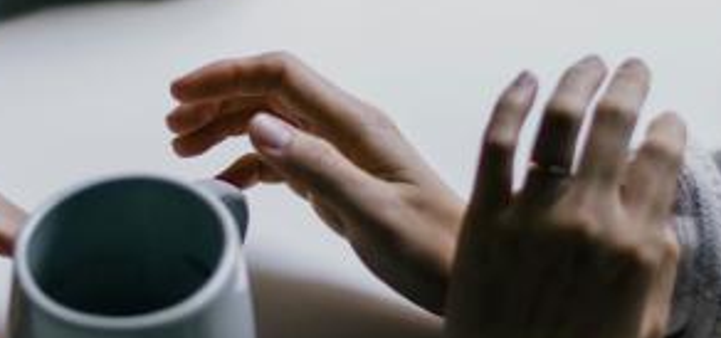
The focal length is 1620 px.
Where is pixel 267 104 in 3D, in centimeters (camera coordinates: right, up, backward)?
(-4, 3, -73)

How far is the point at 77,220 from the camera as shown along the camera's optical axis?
58 cm

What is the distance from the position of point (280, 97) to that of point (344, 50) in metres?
0.07

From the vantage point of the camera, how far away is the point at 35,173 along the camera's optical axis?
0.73 meters

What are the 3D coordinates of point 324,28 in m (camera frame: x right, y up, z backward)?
(-0.02, 0.07, -0.80)

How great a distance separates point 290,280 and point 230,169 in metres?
0.06

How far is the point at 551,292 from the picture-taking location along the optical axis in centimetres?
62

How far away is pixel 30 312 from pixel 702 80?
367 mm

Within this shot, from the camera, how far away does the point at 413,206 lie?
2.22ft

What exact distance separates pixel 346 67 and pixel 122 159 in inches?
4.6

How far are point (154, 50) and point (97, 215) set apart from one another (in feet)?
0.73

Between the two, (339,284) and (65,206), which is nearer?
(65,206)

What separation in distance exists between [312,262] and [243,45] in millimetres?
144

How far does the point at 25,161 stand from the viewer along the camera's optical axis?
734 millimetres

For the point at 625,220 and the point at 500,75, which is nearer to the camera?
the point at 625,220

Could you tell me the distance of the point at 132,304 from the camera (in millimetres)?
603

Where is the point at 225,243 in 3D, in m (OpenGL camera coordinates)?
(-0.05, -0.03, -0.56)

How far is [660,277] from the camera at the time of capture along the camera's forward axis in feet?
2.05

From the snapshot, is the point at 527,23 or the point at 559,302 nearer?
the point at 559,302

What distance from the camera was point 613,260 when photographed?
0.62 metres

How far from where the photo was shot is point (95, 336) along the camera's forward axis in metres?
0.52
